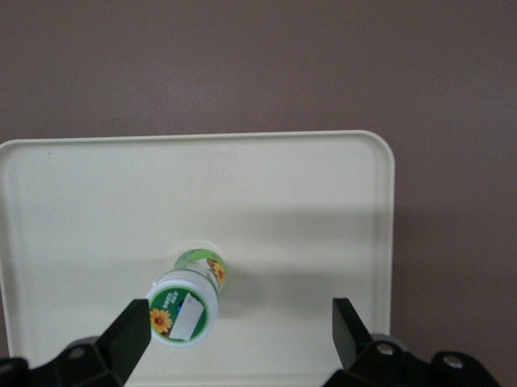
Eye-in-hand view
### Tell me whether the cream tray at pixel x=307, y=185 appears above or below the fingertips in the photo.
The cream tray at pixel x=307, y=185 appears above the fingertips in the photo.

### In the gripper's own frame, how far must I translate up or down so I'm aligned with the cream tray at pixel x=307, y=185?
Move 1.6in up.

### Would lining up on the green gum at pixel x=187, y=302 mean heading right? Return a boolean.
False

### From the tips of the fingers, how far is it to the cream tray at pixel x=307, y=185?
The cream tray at pixel x=307, y=185 is 6.7in away.

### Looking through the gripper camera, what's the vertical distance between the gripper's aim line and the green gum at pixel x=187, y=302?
I'd say 1.5in down.

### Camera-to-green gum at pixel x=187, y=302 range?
I'd estimate 9.1in.

